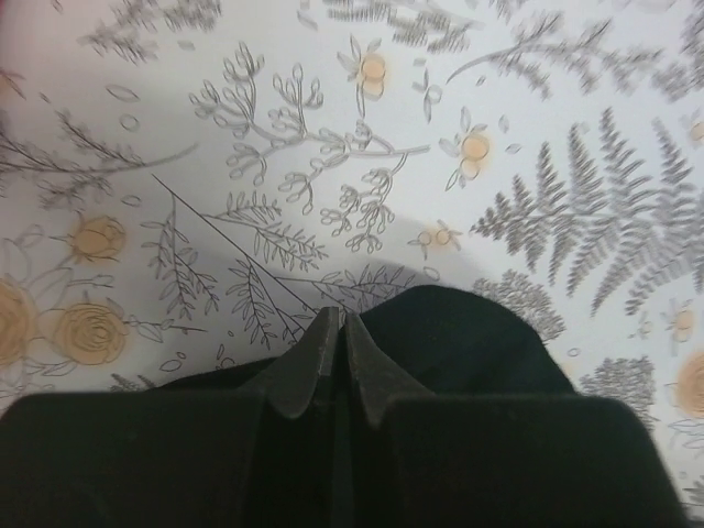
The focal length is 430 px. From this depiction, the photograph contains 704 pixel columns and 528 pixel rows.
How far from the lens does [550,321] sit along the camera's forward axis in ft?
0.71

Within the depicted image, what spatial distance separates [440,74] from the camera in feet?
0.62

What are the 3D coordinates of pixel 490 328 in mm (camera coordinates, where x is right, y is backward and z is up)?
(71, -208, -29)

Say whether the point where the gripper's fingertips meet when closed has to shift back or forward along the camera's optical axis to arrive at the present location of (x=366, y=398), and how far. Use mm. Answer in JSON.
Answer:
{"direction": "back", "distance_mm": 75}

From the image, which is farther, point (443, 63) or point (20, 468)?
point (443, 63)

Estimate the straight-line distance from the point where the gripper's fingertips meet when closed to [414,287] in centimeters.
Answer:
6.1

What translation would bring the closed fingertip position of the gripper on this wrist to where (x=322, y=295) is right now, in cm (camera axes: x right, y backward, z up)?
(-0.8, -4.3, 0.6)

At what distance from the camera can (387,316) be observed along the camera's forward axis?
0.19 m

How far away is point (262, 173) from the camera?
18.1 centimetres

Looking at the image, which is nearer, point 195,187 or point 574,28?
point 195,187

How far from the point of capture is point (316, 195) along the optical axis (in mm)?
186

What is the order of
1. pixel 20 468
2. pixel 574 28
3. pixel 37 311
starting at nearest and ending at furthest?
pixel 20 468 → pixel 37 311 → pixel 574 28

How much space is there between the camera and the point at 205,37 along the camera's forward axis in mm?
170

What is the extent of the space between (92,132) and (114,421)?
0.556ft

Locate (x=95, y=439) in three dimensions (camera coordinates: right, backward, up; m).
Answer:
(-0.018, -0.031, -0.013)

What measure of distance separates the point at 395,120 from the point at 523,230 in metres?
0.08

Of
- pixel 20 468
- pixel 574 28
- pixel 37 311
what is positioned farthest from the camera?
pixel 574 28

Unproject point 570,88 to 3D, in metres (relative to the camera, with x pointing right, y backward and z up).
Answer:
(0.107, -0.202, 0.085)

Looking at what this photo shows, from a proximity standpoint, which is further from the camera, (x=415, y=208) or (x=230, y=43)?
(x=415, y=208)

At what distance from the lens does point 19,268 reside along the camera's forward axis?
168 mm

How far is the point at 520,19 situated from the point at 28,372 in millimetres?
261

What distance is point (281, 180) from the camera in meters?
0.18

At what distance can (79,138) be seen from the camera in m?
0.17

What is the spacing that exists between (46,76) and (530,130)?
0.20 metres

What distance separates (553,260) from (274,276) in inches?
5.36

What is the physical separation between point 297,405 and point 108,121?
0.497ft

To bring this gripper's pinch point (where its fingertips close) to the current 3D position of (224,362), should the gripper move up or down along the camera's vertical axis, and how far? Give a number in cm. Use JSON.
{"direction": "down", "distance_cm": 2.3}
